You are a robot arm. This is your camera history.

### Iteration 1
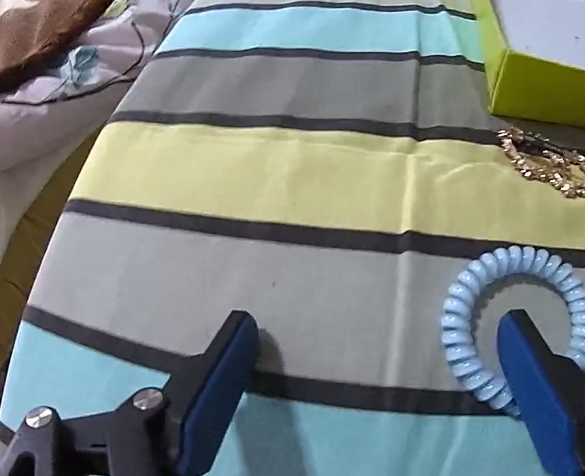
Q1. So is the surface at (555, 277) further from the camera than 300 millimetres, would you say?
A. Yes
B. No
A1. B. No


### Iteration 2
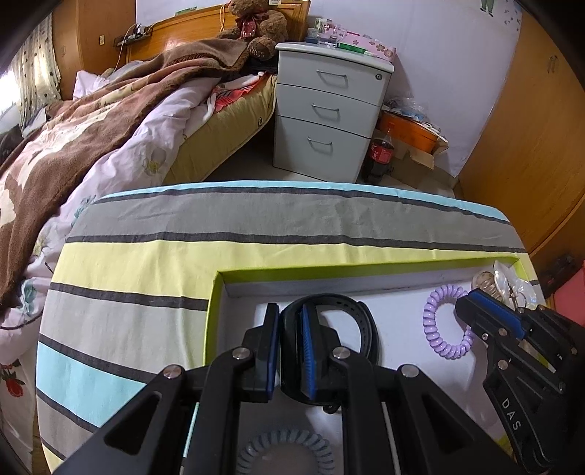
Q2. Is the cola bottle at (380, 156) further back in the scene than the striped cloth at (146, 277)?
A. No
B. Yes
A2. B. Yes

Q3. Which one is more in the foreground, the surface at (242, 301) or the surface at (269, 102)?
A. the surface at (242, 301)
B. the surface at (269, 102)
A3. A. the surface at (242, 301)

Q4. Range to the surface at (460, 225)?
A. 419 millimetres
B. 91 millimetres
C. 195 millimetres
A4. C. 195 millimetres


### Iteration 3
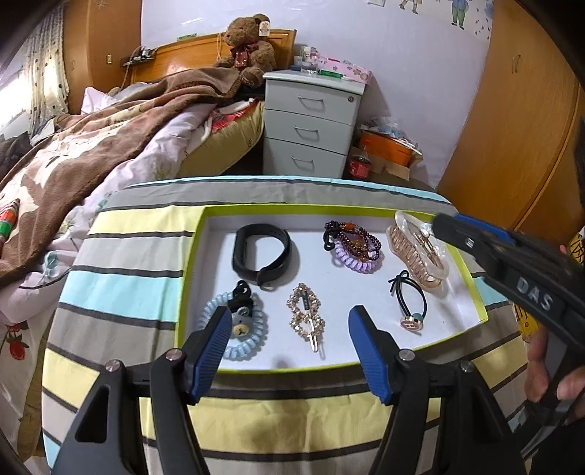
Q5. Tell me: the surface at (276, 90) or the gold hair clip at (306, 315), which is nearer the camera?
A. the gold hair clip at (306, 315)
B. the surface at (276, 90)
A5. A. the gold hair clip at (306, 315)

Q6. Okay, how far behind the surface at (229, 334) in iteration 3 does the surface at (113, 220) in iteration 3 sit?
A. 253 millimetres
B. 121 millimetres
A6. B. 121 millimetres

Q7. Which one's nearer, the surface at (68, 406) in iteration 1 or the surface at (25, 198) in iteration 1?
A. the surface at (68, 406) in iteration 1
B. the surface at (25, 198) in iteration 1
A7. A. the surface at (68, 406) in iteration 1

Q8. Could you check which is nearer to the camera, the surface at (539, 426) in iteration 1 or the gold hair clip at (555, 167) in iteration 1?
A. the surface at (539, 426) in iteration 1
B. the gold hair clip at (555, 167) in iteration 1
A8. A. the surface at (539, 426) in iteration 1

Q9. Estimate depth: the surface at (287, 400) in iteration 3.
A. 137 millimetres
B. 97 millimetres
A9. A. 137 millimetres

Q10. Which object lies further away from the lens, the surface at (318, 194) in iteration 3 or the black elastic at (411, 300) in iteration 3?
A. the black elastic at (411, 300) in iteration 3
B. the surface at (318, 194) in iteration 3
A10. B. the surface at (318, 194) in iteration 3

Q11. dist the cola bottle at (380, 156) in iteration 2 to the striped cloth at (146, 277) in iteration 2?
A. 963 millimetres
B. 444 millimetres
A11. A. 963 millimetres

